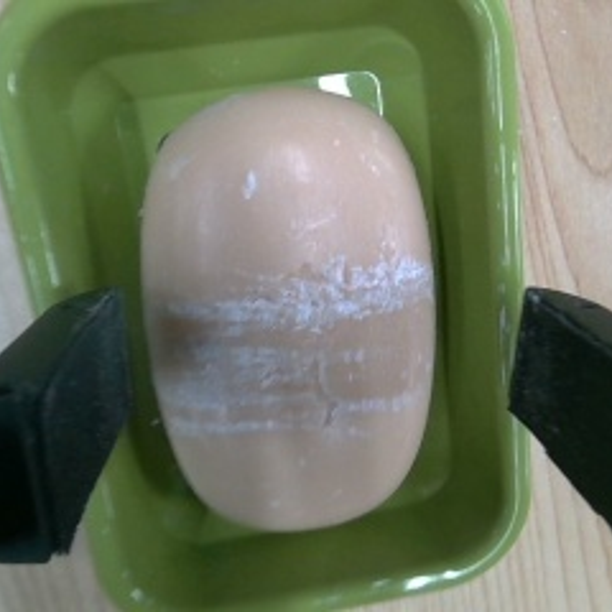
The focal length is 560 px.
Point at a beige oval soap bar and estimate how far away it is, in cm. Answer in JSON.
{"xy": [289, 269], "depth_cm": 9.7}
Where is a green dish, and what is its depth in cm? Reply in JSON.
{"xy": [105, 70], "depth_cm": 11.9}
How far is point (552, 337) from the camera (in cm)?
8.4
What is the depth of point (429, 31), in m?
0.111
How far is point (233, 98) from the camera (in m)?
0.088
